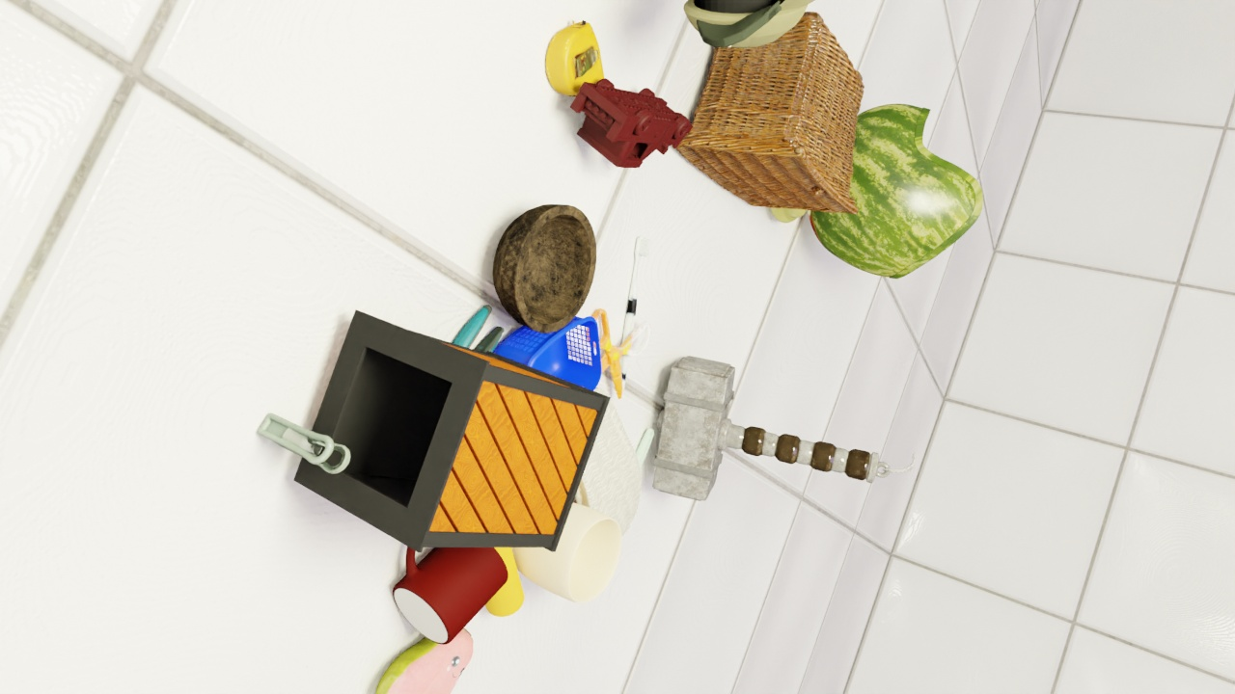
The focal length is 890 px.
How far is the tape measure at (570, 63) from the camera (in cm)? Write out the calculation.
Edge pixels: (574, 23), (574, 96)
True size parallel to the image plane ≈ 6.9 cm
Size in the image = 96 − 23 = 73 px
Depth = focal length × true size ÷ size in the image = 890 × 6.9 ÷ 73 = 84.1 cm
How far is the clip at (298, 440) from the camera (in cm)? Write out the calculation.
Edge pixels: (263, 418), (348, 465)
True size parallel to the image plane ≈ 7.2 cm
Size in the image = √((348 − 263)² + (465 − 418)²) = 97 px
Depth = focal length × true size ÷ size in the image = 890 × 7.2 ÷ 97 = 66.1 cm
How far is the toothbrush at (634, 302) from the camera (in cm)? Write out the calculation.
Edge pixels: (644, 236), (622, 383)
True size parallel to the image plane ≈ 17.5 cm
Size in the image = √((644 − 622)² + (383 − 236)²) = 149 px
Depth = focal length × true size ÷ size in the image = 890 × 17.5 ÷ 149 = 104.5 cm
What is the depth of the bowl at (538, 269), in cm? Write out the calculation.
Edge pixels: (546, 204), (545, 333)
True size parallel to the image plane ≈ 12.2 cm
Size in the image = √((546 − 545)² + (333 − 204)²) = 129 px
Depth = focal length × true size ÷ size in the image = 890 × 12.2 ÷ 129 = 84.2 cm
